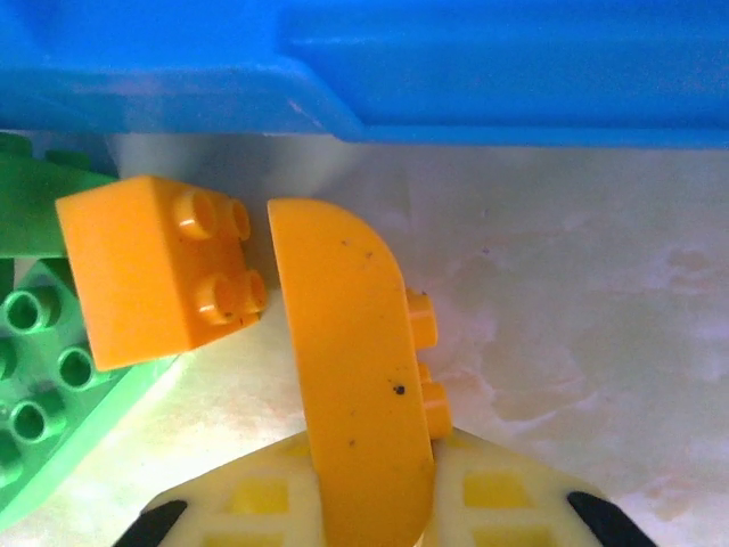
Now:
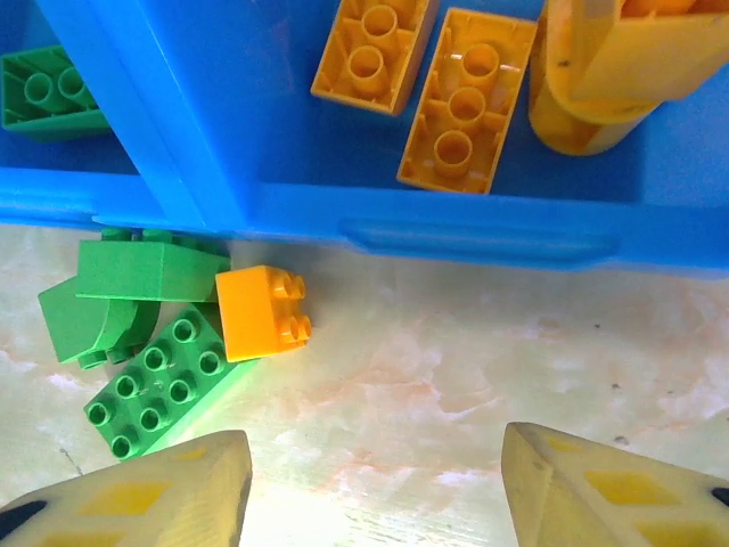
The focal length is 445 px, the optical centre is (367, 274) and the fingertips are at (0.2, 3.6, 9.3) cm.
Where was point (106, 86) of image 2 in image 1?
out of view
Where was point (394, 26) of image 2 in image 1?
out of view
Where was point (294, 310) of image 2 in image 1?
[231, 262]
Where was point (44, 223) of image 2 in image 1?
out of view
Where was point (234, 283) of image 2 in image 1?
[91, 216]
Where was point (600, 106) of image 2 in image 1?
out of view
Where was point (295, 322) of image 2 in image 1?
[227, 286]
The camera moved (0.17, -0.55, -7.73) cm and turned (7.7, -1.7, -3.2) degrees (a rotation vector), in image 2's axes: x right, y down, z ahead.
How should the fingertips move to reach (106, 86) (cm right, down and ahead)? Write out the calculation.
Match in image 1: out of view, so can't triangulate
Estimated depth ~ 9.6 cm
Right of the camera = (x - centre x) * depth / focal length = (106 - 367) * 9.6 / 445 = -5.6 cm
Down from the camera = (y - centre y) * depth / focal length = (86 - 274) * 9.6 / 445 = -4.1 cm
Offset = (right, down, depth) - fingertips = (-5.6, -4.1, 9.6) - (0.2, 3.6, 9.3) = (-5.8, -7.7, 0.3) cm
Between the fingers? no
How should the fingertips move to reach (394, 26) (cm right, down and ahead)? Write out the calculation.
Match in image 1: out of view, so can't triangulate
Estimated depth ~ 15.6 cm
Right of the camera = (x - centre x) * depth / focal length = (394 - 367) * 15.6 / 445 = 0.9 cm
Down from the camera = (y - centre y) * depth / focal length = (26 - 274) * 15.6 / 445 = -8.7 cm
Offset = (right, down, depth) - fingertips = (0.9, -8.7, 15.6) - (0.2, 3.6, 9.3) = (0.7, -12.3, 6.3) cm
Between the fingers? no
